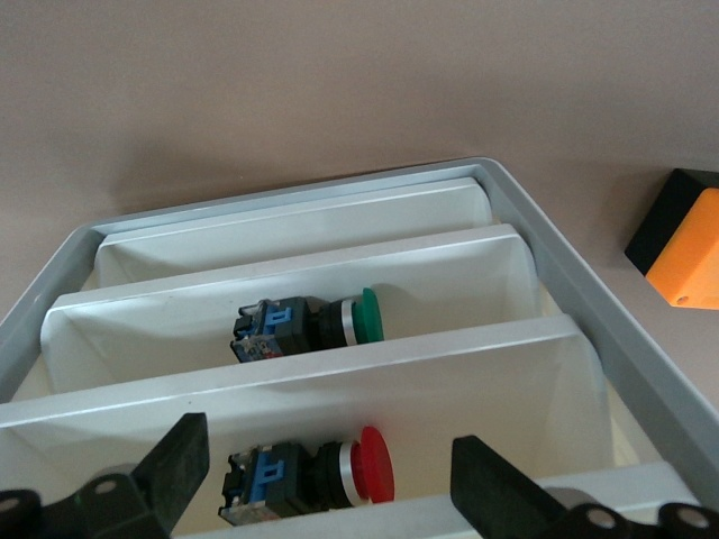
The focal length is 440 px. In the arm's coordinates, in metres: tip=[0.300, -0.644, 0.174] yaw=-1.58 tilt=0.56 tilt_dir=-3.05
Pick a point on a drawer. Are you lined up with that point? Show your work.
Drawer: at (337, 387)
Where the gripper would land: (334, 385)
Error right in the image: about 0.001 m
Error up in the image: about -0.002 m
Image right, in the arm's axes = (cos(yaw), sin(yaw)) = (cos(-1.58), sin(-1.58)) = (-0.009, -1.000)
Image up, in the arm's axes = (-sin(yaw), cos(yaw)) = (1.000, -0.009)
Move = error right * image right + error up * image up = 0.001 * (-0.009, -1.000) + (-0.002) * (1.000, -0.009) = (-0.002, -0.001) m
Goal = tip + move = (0.300, -0.644) + (-0.002, -0.001) = (0.298, -0.645) m
Distance to move = sqrt((-0.002)^2 + (-0.001)^2) = 0.002 m
Lined up (within 0.02 m)? 0.002 < 0.02, so yes
